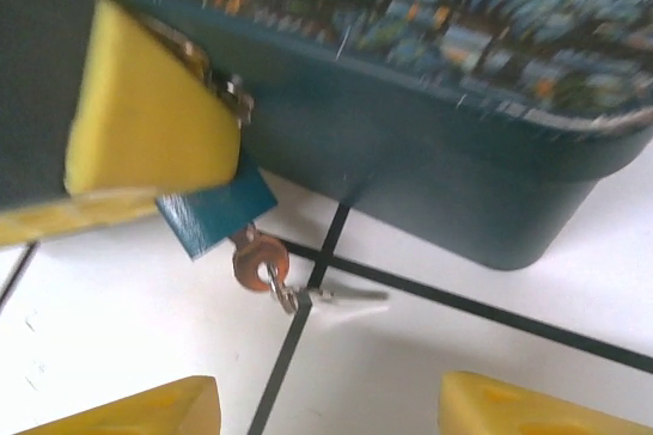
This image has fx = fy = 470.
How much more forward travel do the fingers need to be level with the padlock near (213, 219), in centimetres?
2.5 centimetres
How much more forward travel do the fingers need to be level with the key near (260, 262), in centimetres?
3.1 centimetres
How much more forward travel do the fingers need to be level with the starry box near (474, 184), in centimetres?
1.5 centimetres
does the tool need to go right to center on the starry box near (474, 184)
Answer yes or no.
yes
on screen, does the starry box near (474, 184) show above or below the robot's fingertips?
above
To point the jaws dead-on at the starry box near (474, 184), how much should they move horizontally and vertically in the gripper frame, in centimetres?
2.7 centimetres to the right, 3.9 centimetres up
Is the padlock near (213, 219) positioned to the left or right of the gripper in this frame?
left
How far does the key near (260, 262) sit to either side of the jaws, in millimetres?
16 millimetres to the left
